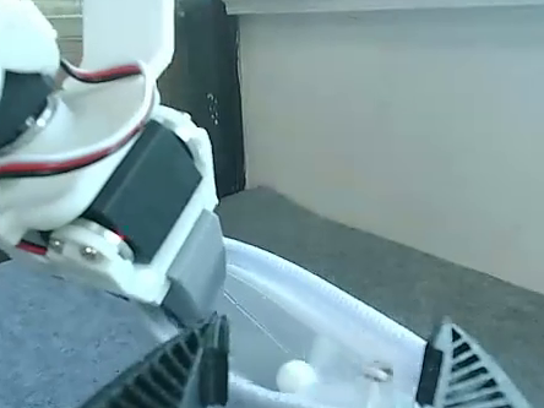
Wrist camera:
Question: Can you tell how far pixel (504, 282) is from the camera? A rough figure will do. Reply in plain English.
Answer: Pixel (504, 282) sits about 0.53 metres away.

Question: Checking: how far is the pale wall located at (452, 129) from my camera right now? A rough figure will do. Reply in plain English.
Answer: Approximately 0.55 metres.

Question: Is pixel (6, 324) located more distant from the camera compared to pixel (251, 17)?
Answer: nope

Question: How far is pixel (251, 17) away from the pale wall located at (452, 129)? A rough figure will do. Reply in plain English.
Answer: 0.33 metres

Question: What depth does the camera see pixel (298, 10) at? A rough figure will do. Reply in plain English.
Answer: It's about 0.65 metres away.

Question: Pixel (463, 56) — depth? A rough figure will do. Reply in plain English.
Answer: 0.52 metres.

